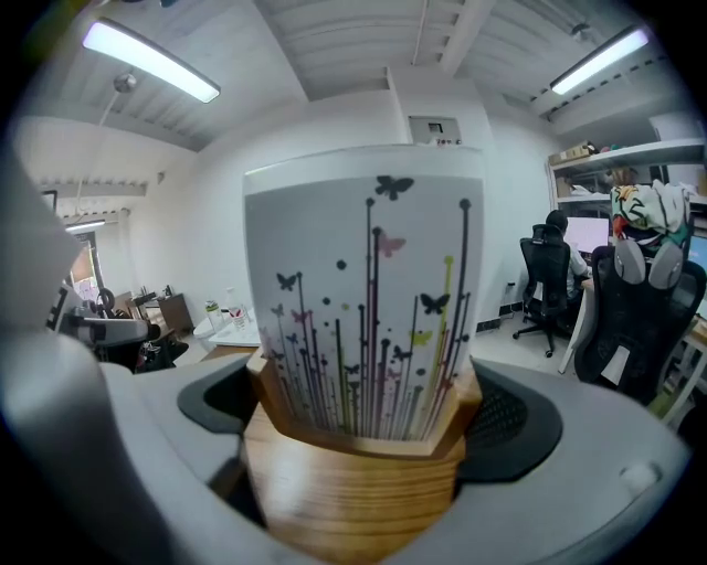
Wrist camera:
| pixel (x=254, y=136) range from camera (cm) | 139.1 |
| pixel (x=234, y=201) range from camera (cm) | 156.9 |
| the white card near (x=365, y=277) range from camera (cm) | 7.1 |
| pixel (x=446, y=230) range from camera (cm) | 6.0 |
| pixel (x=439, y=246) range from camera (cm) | 6.3 |
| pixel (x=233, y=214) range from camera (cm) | 160.4 |
